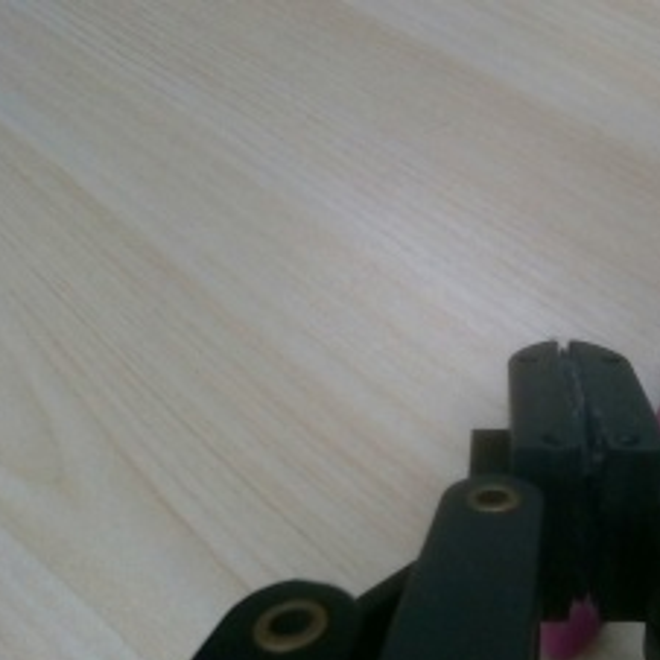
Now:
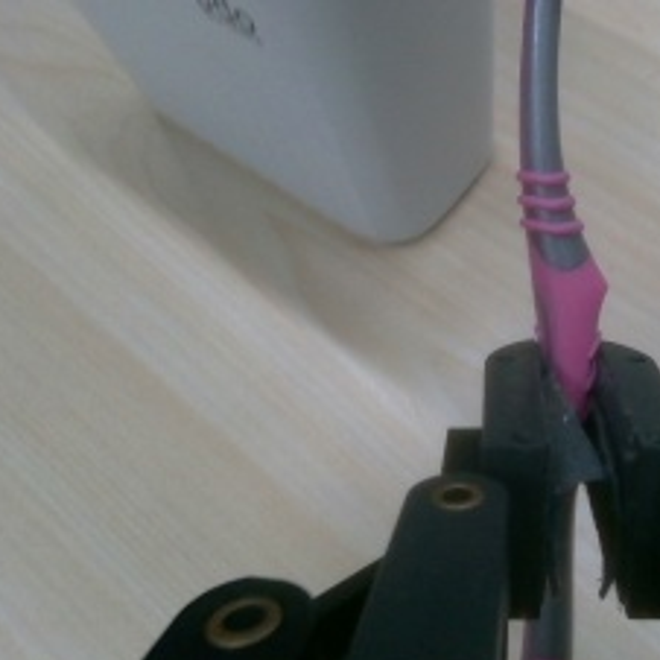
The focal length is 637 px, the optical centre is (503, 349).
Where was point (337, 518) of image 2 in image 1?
[612, 136]
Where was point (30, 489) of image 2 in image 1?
[196, 138]
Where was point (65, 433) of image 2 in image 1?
[234, 79]
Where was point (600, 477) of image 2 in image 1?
on the gripper
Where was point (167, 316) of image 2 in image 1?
out of view
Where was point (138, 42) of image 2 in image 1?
out of view
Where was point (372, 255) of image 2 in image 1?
out of view
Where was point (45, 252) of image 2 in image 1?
out of view
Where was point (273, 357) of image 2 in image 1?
out of view
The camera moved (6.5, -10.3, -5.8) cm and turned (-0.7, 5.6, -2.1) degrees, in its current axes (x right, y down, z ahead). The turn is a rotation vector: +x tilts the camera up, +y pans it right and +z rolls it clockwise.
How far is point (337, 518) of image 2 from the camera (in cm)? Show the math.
Match in image 1: (612, 136)
Lens distortion: small
With the camera's turn undone = (612, 136) rotated by (0.7, -5.6, 2.1) degrees = (557, 133)
Shift in y = 133 - 518 = -385 px
Pixels from centre = 133 - 349 = -216 px
Depth = (focal length · move down - pixels from centre · move ahead) / shift = (637 · (-10.3) - (-216) · (-5.8)) / (-385) = (-6561.1 - 1252.8) / (-385) = -7813.9 / (-385) = 20.3 cm
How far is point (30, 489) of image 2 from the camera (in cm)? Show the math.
Match in image 1: (196, 138)
Lens distortion: small
With the camera's turn undone = (196, 138) rotated by (0.7, -5.6, 2.1) degrees = (122, 105)
Shift in y = 105 - 489 = -384 px
Pixels from centre = 105 - 349 = -244 px
Depth = (focal length · move down - pixels from centre · move ahead) / shift = (637 · (-10.3) - (-244) · (-5.8)) / (-384) = (-6561.1 - 1415.2) / (-384) = -7976.3 / (-384) = 20.8 cm
